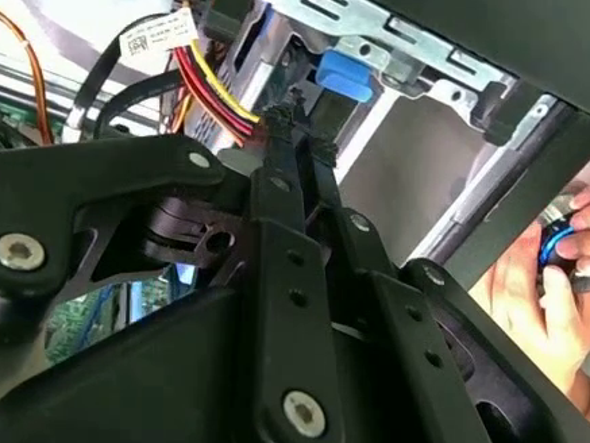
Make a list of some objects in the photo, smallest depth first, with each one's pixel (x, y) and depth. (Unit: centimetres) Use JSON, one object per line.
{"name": "blue plastic latch", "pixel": [336, 72], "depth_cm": 15.6}
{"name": "black cable bundle", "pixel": [157, 85], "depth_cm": 19.2}
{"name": "black cable bundle", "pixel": [88, 92], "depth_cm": 25.3}
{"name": "green circuit board", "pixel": [66, 324], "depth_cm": 40.3}

